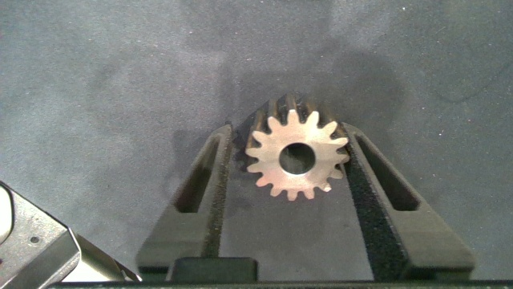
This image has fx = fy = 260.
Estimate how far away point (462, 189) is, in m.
0.14
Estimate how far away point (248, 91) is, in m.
0.12
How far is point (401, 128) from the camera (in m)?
0.12
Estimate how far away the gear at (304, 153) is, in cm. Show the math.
Actual size ≈ 3.9 cm
Endpoints: (250, 133), (337, 166)
Apparent size = √((337 - 250)² + (166 - 133)²) = 93 px
Depth = focal length · actual size / apparent size = 260 · 3.9 / 93 = 10.9 cm
